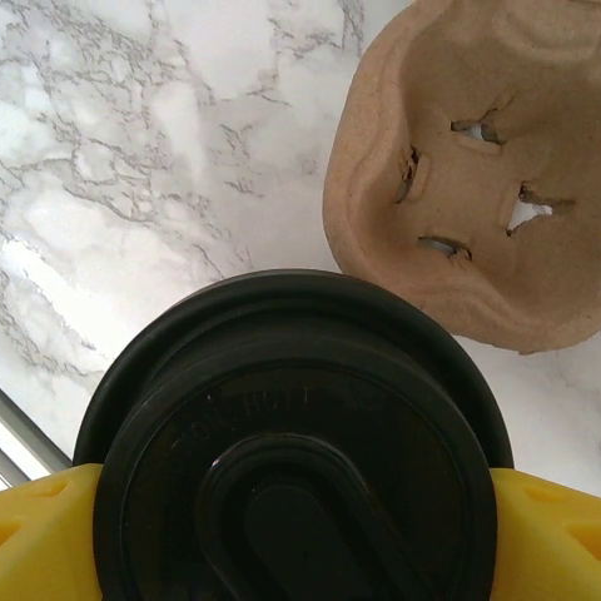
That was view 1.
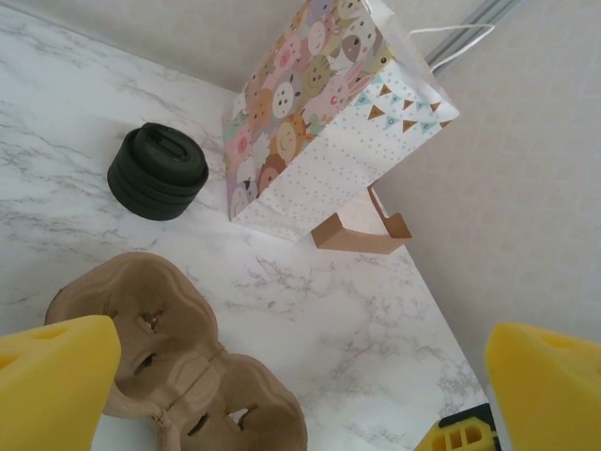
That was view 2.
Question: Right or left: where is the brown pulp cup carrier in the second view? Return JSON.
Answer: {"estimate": "left"}

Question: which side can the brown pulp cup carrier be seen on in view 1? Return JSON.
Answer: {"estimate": "right"}

